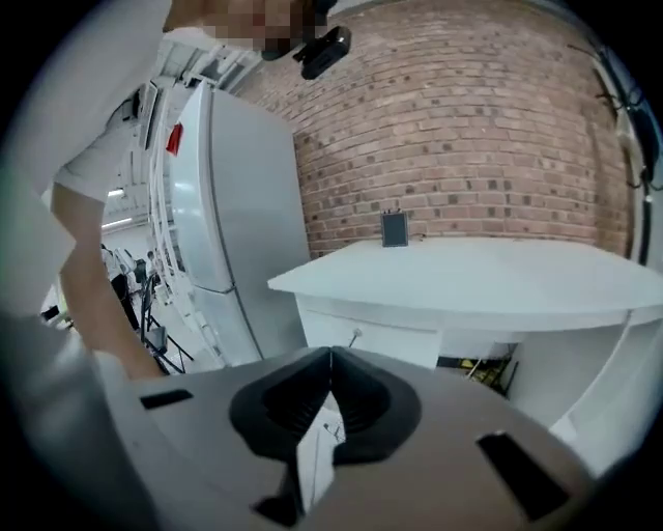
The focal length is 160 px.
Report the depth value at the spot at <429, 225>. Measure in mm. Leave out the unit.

647

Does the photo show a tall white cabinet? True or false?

true

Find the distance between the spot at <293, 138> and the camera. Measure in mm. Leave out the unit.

811

